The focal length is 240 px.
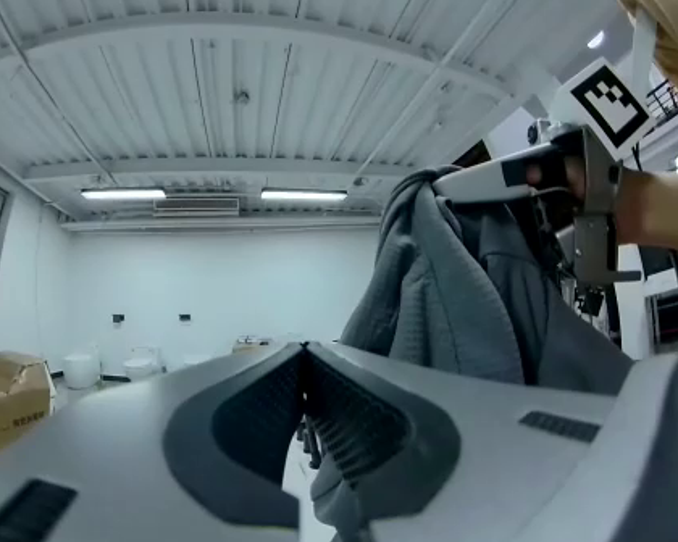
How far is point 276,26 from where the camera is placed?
0.99 metres

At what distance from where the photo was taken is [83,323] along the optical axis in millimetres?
2684

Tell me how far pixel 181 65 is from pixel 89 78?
2.709ft

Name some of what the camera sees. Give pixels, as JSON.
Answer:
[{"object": "cloth", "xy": [456, 284]}]

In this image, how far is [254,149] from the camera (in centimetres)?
239.8

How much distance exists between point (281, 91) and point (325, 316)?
134.88 inches

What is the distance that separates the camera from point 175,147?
80.59 inches

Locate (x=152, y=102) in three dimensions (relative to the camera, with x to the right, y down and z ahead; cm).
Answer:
(-158.6, -142.0, 140.0)

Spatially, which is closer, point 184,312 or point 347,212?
point 184,312

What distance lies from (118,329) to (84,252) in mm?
1479

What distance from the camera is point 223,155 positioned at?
7.848 feet

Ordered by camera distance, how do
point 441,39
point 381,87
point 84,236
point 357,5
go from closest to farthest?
point 357,5, point 441,39, point 381,87, point 84,236

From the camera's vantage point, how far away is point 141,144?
183.5 centimetres

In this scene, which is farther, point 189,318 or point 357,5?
point 189,318

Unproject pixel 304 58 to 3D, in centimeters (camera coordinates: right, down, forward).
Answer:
(-21.4, -160.8, 141.9)

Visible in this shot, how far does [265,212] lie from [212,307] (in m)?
1.89

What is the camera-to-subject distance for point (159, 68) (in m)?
1.13

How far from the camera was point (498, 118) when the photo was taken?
2.08 meters
